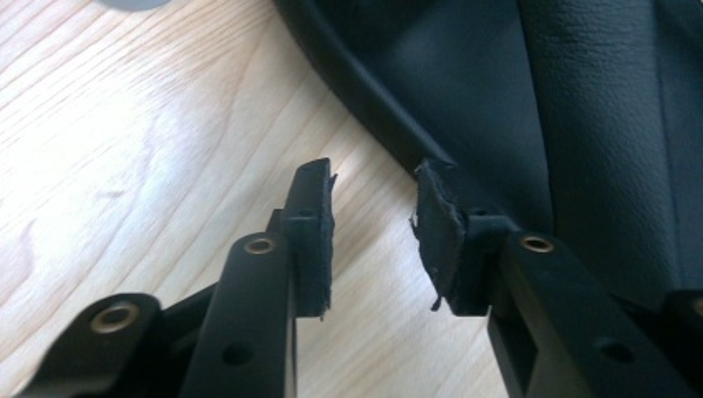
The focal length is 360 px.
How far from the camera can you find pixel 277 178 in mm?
130

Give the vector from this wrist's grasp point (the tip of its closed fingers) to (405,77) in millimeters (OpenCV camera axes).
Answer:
(7, -41, 4)

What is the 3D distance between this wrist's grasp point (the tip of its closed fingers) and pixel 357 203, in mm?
23

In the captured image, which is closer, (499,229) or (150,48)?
(499,229)

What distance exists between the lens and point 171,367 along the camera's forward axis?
0.200ft

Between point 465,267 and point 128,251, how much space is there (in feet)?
0.368

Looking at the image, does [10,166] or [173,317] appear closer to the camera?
[173,317]

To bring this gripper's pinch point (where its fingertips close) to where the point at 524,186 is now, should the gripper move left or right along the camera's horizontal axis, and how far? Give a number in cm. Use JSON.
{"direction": "right", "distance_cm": 4.9}

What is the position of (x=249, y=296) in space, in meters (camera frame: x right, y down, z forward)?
(-0.017, 0.016, 0.061)

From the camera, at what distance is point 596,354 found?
1.95 inches

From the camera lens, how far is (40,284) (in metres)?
0.121

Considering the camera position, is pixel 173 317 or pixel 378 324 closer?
pixel 173 317

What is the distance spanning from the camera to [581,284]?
0.062 meters

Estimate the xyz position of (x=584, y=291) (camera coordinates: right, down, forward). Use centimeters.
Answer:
(3.9, 1.6, 6.1)

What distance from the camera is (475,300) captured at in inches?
3.21

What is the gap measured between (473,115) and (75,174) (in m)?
0.138

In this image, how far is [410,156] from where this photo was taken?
0.118m

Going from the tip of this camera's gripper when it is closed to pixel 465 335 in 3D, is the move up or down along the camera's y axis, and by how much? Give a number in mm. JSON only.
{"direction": "down", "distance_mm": 49}

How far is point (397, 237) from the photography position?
133mm

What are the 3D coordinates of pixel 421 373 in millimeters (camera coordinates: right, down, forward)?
(26, 64, 131)

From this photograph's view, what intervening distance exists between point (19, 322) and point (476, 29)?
18.3cm

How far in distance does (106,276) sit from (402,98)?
11.6cm

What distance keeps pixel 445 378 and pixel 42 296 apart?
5.66 inches

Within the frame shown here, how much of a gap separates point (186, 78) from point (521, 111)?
119mm

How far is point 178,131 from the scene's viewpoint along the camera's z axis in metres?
0.128
